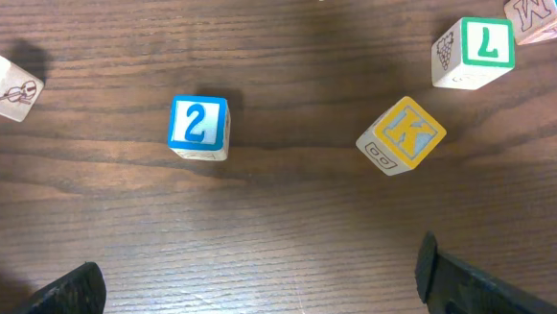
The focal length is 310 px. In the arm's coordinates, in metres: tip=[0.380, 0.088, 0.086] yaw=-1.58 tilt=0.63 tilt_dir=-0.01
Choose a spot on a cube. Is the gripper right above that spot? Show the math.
Cube: pixel (198, 131)
Where the gripper would land: (254, 260)
Gap right in the image ≈ -0.031 m
Gap up in the image ≈ 0.070 m
Image right, in the arm's axes = (cos(yaw), sin(yaw)) = (cos(-1.58), sin(-1.58)) = (-0.009, -1.000)
Image up, in the arm's axes = (-sin(yaw), cos(yaw)) = (1.000, -0.009)
Move = gap right × image right + gap up × image up = -0.031 × (-0.009, -1.000) + 0.070 × (1.000, -0.009) = (0.070, 0.030) m
Target = tip + move = (0.380, 0.088) + (0.070, 0.030) = (0.450, 0.118) m
Distance to move = √(0.070² + 0.030²) = 0.076 m
Lined up (within 0.02 m)? 0.076 ≥ 0.02, so no
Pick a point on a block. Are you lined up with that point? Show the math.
Block: pixel (406, 133)
Where the gripper would land: (254, 260)
Gap right in the image ≈ 0.080 m
Gap up in the image ≈ 0.070 m
Image right, in the arm's axes = (cos(yaw), sin(yaw)) = (cos(-1.58), sin(-1.58)) = (-0.009, -1.000)
Image up, in the arm's axes = (-sin(yaw), cos(yaw)) = (1.000, -0.009)
Move = gap right × image right + gap up × image up = 0.080 × (-0.009, -1.000) + 0.070 × (1.000, -0.009) = (0.069, -0.081) m
Target = tip + move = (0.380, 0.088) + (0.069, -0.081) = (0.449, 0.007) m
Distance to move = √(0.069² + (-0.081)²) = 0.106 m
Lined up (within 0.02 m)? 0.106 ≥ 0.02, so no
